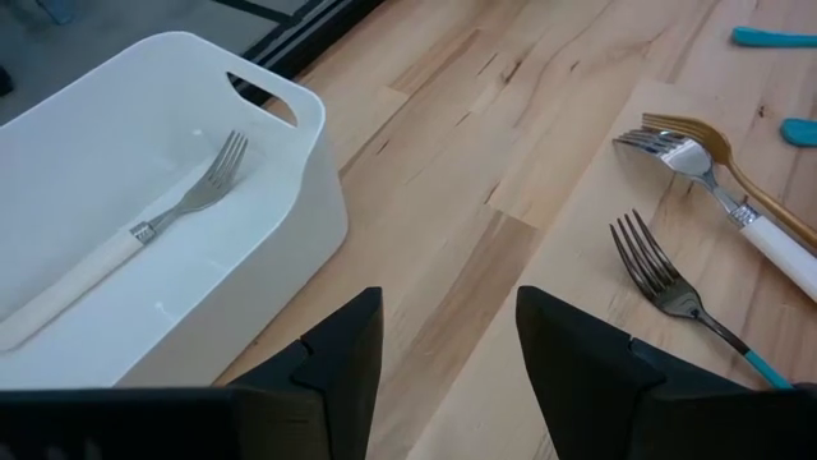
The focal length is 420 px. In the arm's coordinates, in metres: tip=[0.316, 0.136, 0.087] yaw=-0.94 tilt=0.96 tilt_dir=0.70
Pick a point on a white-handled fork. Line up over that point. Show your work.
White-handled fork: pixel (141, 230)
Spot straight below the gripper: (455, 394)
Error right in the picture ≈ -0.179 m
Error up in the picture ≈ 0.092 m
Picture right, in the arm's axes = (cos(yaw), sin(yaw)) = (cos(-0.94), sin(-0.94)) = (0.590, -0.808)
Picture up, in the arm's axes = (-sin(yaw), cos(yaw)) = (0.808, 0.590)
Move = error right * picture right + error up * picture up = -0.179 * (0.590, -0.808) + 0.092 * (0.808, 0.590) = (-0.031, 0.199) m
New position = tip + move = (0.316, 0.136) + (-0.031, 0.199) = (0.285, 0.335) m
Distance to move = sqrt((-0.031)^2 + 0.199^2) = 0.201 m
Lined up already (within 0.02 m)? 0.201 >= 0.02, so no
